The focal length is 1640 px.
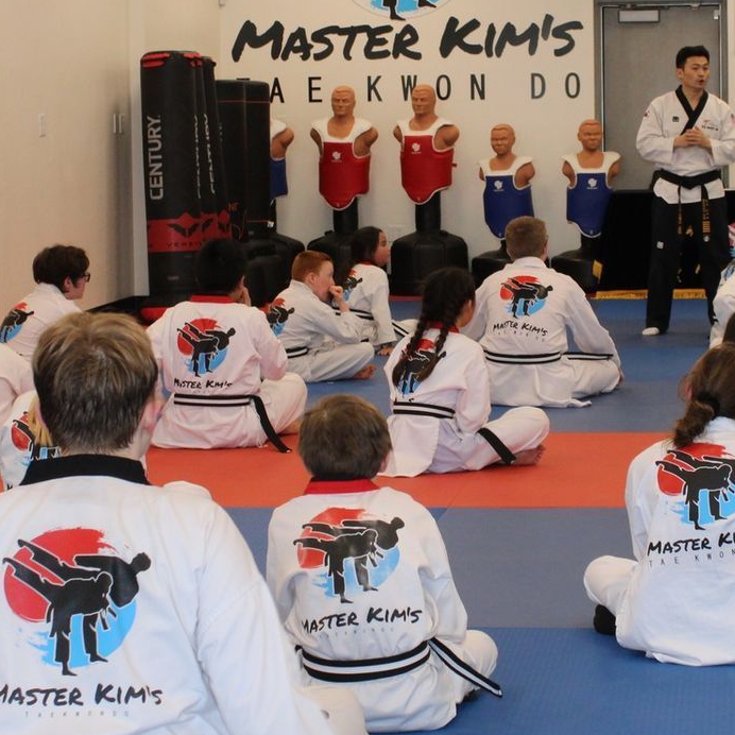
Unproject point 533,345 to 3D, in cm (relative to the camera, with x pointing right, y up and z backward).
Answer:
(79, 10, -775)

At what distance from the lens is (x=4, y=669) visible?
7.96 feet

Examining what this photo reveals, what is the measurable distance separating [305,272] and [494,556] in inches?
135

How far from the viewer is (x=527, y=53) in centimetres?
1310

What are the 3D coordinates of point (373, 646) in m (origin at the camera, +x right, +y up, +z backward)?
(0.01, -0.61, -3.60)

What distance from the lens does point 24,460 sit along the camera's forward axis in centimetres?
534

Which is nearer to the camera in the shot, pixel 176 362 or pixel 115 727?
pixel 115 727

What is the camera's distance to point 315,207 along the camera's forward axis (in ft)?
44.4

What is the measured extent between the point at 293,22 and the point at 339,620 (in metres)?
10.3

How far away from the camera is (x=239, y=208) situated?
12.0m

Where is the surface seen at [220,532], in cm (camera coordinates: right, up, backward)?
(-22, -24, -243)

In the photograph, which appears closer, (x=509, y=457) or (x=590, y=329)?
(x=509, y=457)

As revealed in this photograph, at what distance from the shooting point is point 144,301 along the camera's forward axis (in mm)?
12249

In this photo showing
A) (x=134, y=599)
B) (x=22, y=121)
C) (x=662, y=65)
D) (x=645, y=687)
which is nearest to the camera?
(x=134, y=599)

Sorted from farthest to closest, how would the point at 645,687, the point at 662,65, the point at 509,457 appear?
the point at 662,65 > the point at 509,457 > the point at 645,687

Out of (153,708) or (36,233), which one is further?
(36,233)

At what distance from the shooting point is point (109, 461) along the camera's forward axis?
2437mm

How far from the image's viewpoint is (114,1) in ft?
38.5

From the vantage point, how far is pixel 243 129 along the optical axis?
1203cm

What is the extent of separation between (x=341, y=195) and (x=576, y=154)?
6.16ft

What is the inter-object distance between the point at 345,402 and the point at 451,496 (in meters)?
2.48

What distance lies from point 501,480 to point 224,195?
18.5ft

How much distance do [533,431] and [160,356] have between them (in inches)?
64.5
